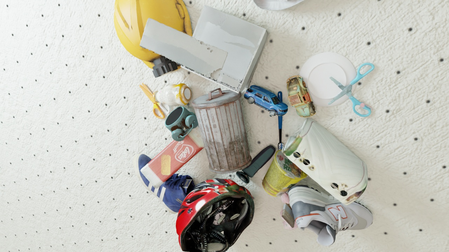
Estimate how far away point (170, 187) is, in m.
0.967
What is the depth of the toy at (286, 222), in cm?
91.9
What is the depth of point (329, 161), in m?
0.738
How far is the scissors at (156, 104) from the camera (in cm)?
97.5
